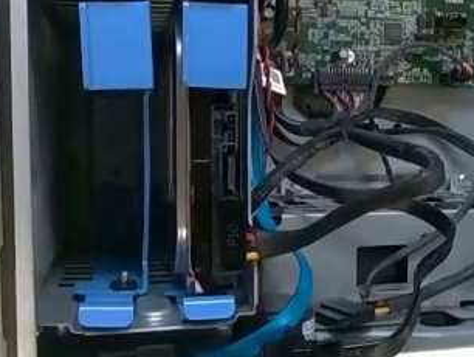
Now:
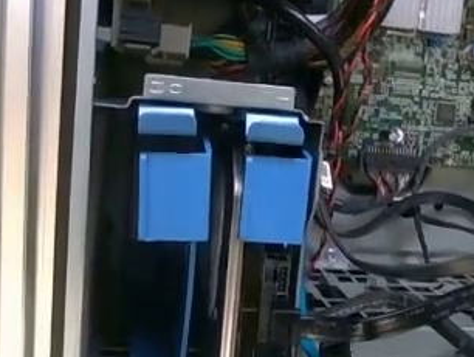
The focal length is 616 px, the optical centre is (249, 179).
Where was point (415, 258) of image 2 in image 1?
[382, 182]
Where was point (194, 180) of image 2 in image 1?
[134, 29]
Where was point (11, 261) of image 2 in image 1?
out of view
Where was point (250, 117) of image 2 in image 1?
out of view
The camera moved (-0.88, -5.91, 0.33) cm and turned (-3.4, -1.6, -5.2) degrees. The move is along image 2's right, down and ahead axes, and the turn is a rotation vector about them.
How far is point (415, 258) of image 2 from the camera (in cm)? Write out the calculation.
Match in image 1: (382, 182)
Lens distortion: small
With the camera's turn undone = (382, 182) rotated by (3.4, 1.6, 5.2) degrees = (401, 158)
Shift in y = 158 − 258 = -100 px
Pixels from centre = 158 − 179 = -21 px
Depth = (focal length × move down − pixels from centre × move ahead) / shift = (616 × (-5.91) − (-21) × 0.33) / (-100) = (-3640.56 − (-6.93)) / (-100) = -3633.63 / (-100) = 36.3 cm
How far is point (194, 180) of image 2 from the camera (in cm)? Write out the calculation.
Match in image 1: (134, 29)
Lens distortion: small
With the camera's turn undone = (134, 29) rotated by (3.4, 1.6, 5.2) degrees = (166, -19)
Shift in y = -19 − 180 = -199 px
Pixels from centre = -19 − 179 = -198 px
Depth = (focal length × move down − pixels from centre × move ahead) / shift = (616 × (-5.91) − (-198) × 0.33) / (-199) = (-3640.56 − (-65.34)) / (-199) = -3575.22 / (-199) = 18.0 cm
